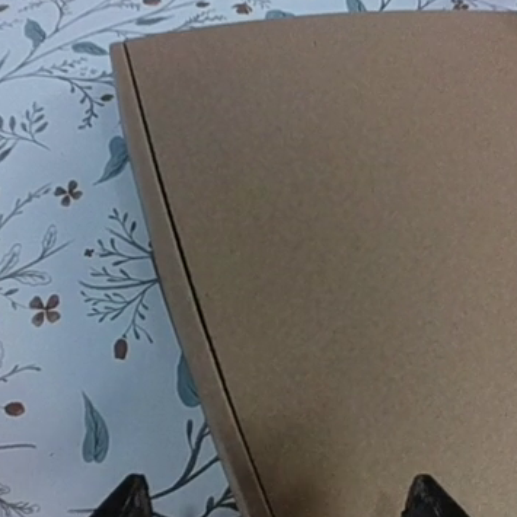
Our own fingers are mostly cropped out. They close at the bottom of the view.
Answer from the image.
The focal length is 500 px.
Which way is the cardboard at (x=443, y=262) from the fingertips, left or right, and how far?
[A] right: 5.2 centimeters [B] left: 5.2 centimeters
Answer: A
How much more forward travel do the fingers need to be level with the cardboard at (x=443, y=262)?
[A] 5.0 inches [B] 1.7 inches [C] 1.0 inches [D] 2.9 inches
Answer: D
